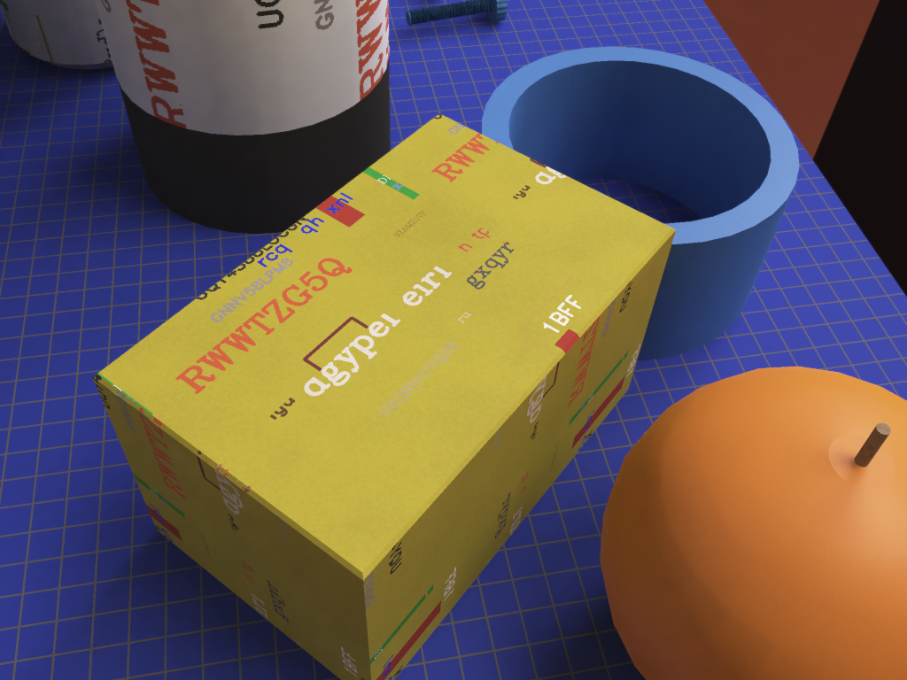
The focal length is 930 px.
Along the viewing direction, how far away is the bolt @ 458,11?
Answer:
38.5cm.
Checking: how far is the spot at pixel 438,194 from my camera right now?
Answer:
22.5cm.
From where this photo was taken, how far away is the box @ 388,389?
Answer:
18.6cm.
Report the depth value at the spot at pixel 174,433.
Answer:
17.8cm.
